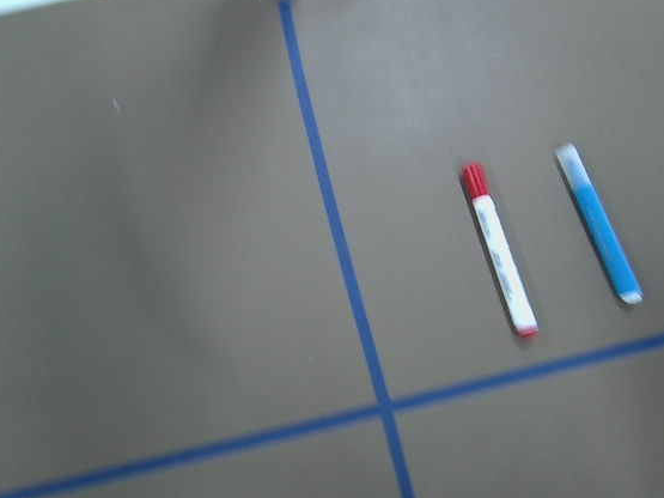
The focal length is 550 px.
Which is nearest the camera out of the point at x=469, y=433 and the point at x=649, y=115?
The point at x=469, y=433.
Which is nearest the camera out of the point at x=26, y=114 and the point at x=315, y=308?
The point at x=315, y=308.
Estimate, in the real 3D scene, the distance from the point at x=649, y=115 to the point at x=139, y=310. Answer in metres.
0.464 metres.
